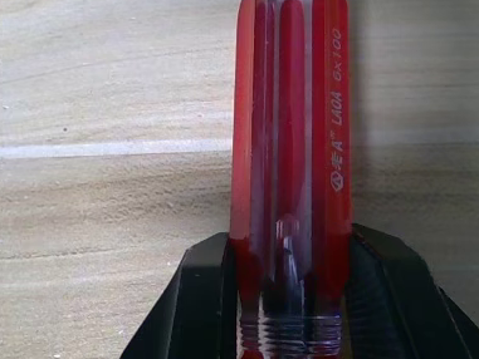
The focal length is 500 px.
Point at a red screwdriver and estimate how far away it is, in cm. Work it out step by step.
Location: (292, 186)
Endpoints: (230, 233), (350, 232)
Size in the image = √((350 - 230)² + (233 - 232)²) = 120 px
Actual size ≈ 2.2 cm
Depth = focal length · actual size / size in the image = 500 · 2.2 / 120 = 9.2 cm
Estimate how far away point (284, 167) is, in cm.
9.1
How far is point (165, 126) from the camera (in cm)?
12.3
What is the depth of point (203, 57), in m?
0.12
